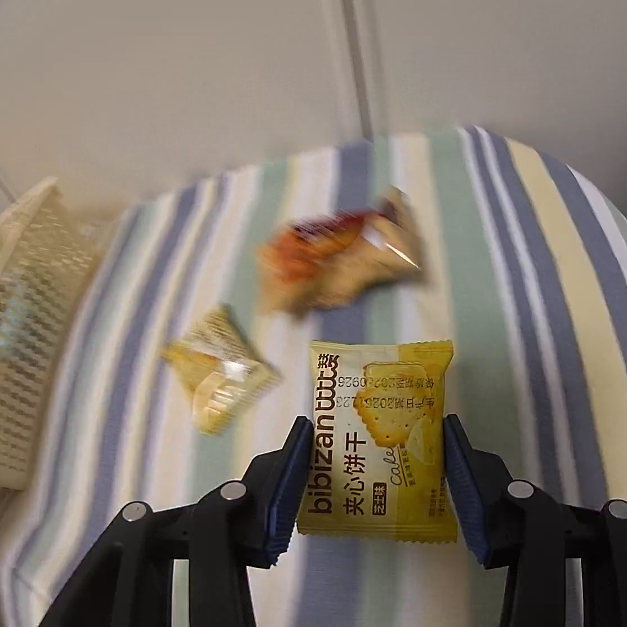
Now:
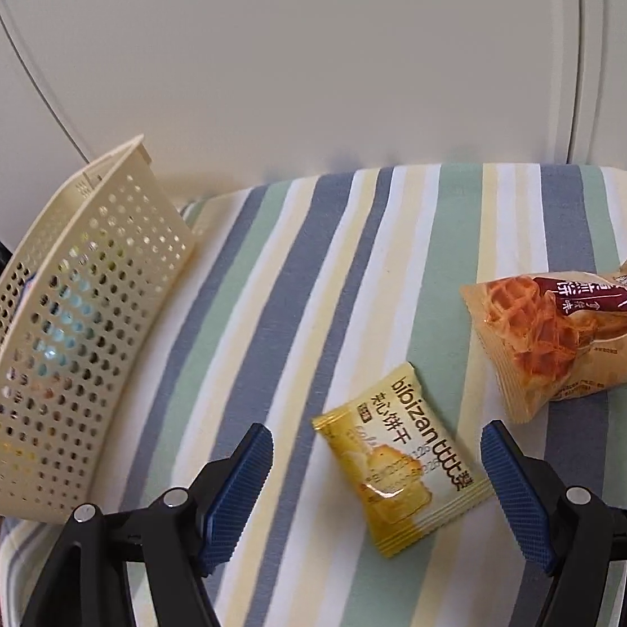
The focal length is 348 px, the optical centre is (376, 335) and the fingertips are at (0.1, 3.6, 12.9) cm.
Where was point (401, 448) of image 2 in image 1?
[208, 352]
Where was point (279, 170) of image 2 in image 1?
[153, 190]
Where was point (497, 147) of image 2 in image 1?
[302, 140]
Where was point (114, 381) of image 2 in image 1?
[45, 363]
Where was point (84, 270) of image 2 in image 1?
[19, 282]
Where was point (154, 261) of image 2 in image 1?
[68, 272]
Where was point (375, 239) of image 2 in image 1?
[214, 228]
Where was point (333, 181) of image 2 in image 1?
[191, 191]
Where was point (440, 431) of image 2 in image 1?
[235, 338]
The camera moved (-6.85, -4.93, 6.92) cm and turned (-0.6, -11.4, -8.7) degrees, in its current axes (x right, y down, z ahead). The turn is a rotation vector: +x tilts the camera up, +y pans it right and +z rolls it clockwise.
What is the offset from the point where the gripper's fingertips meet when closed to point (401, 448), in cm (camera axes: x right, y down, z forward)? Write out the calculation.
Match in image 1: (208, 352)
Lens distortion: large, but it mostly cancels out here
With the camera's turn undone = (208, 352) rotated by (0.6, 11.4, 8.7) degrees = (286, 329)
Parallax in y = 329 − 448 = -119 px
Pixels from centre = 329 − 335 = -6 px
Depth = (focal length × move down − pixels from centre × move ahead) / parallax = (348 × (-4.93) − (-6) × 6.92) / (-119) = (-1715.64 − (-41.52)) / (-119) = -1674.12 / (-119) = 14.1 cm
Right of the camera ≈ 1.0 cm
Down from the camera ≈ 4.8 cm
From the fingertips = (right, down, depth) − fingertips = (1.0, 4.8, 14.1) − (0.1, 3.6, 12.9) = (0.9, 1.2, 1.2) cm
Between the fingers? maybe
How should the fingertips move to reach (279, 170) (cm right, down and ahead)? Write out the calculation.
Match in image 1: (153, 190)
Lens distortion: too large to triangulate
Estimated depth ≈ 25.4 cm
Right of the camera ≈ -7.9 cm
Down from the camera ≈ -13.4 cm
From the fingertips = (right, down, depth) − fingertips = (-7.9, -13.4, 25.4) − (0.1, 3.6, 12.9) = (-8.0, -17.0, 12.5) cm
Between the fingers? no
